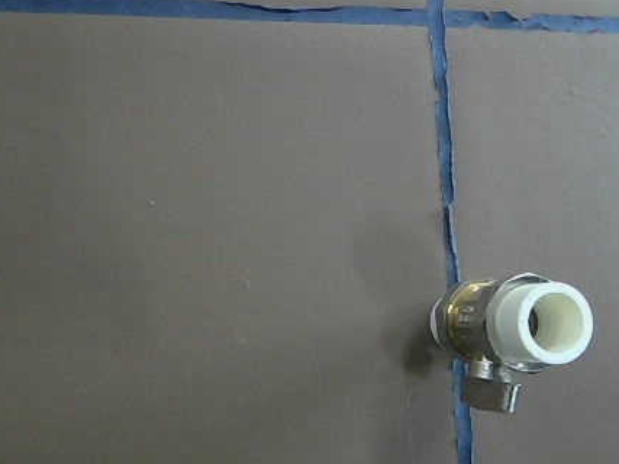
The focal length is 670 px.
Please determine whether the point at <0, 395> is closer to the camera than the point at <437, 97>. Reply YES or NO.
YES.
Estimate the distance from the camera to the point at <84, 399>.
Looks like 32.0 cm.
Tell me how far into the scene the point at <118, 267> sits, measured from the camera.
33.1 cm from the camera.
